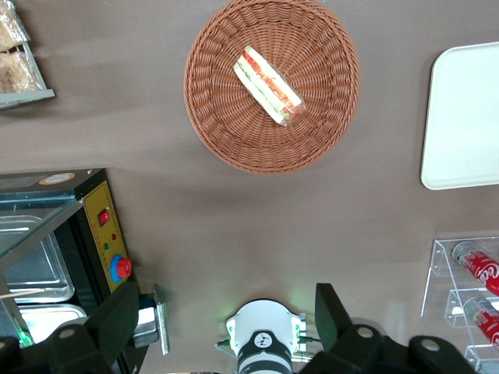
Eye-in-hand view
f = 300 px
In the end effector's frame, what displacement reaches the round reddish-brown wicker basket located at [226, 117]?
Left by 0.032 metres, then up by 0.121 metres, then forward by 0.428 metres
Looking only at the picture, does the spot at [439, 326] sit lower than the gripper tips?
Yes
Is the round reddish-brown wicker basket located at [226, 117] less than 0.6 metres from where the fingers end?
Yes
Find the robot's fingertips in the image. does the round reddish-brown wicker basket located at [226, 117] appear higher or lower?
Higher
